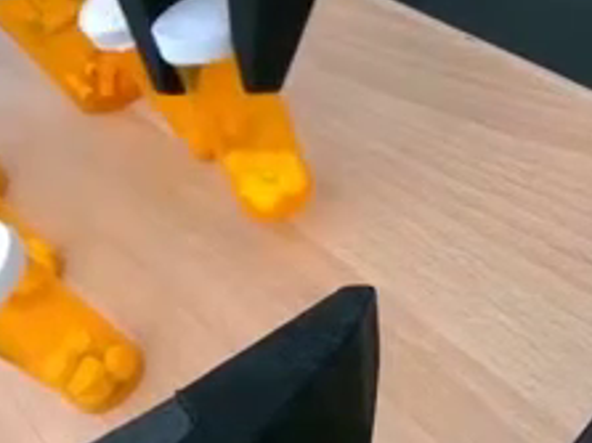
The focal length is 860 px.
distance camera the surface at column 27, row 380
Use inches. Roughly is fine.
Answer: The surface at column 27, row 380 lies at roughly 11 inches from the camera.
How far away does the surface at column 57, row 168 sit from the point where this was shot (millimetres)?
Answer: The distance from the camera to the surface at column 57, row 168 is 330 millimetres.
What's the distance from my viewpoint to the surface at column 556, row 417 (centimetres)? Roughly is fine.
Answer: Relative to the camera, the surface at column 556, row 417 sits at a depth of 20 centimetres.
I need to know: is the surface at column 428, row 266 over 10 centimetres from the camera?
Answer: Yes.
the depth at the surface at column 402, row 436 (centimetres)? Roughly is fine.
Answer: The surface at column 402, row 436 has a depth from the camera of 21 centimetres.
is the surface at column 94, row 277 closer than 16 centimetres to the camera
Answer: No.
